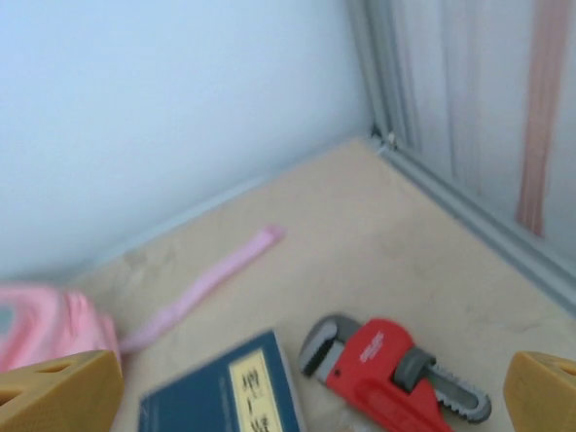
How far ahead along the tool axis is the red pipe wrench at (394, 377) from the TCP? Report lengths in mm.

116 mm forward.

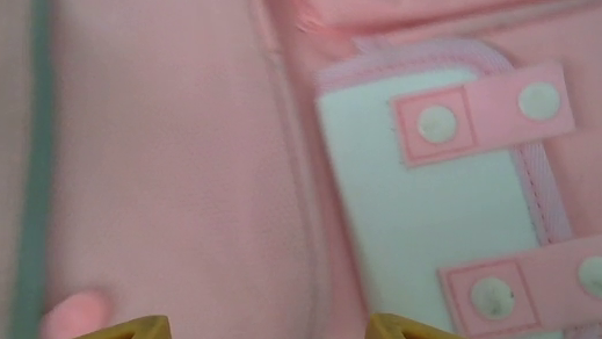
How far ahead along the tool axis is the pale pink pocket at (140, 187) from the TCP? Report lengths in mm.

78 mm forward.

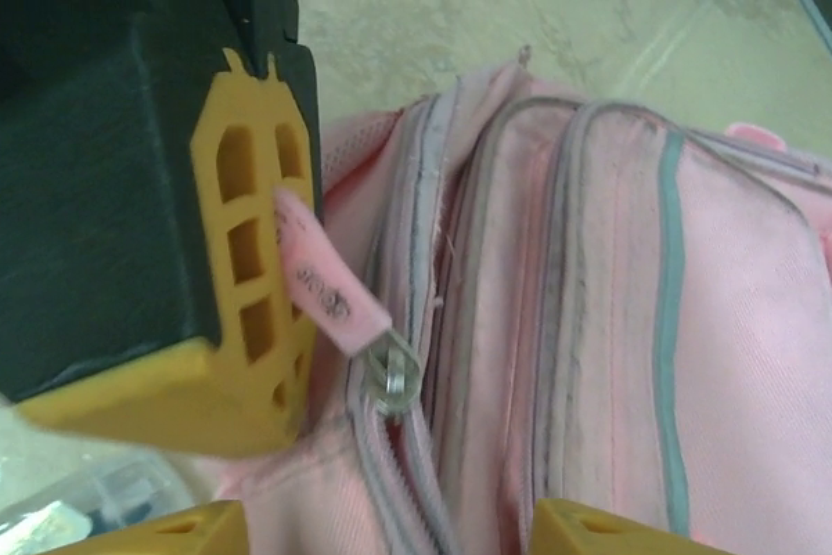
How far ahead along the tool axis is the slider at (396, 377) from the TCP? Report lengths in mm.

20 mm forward.

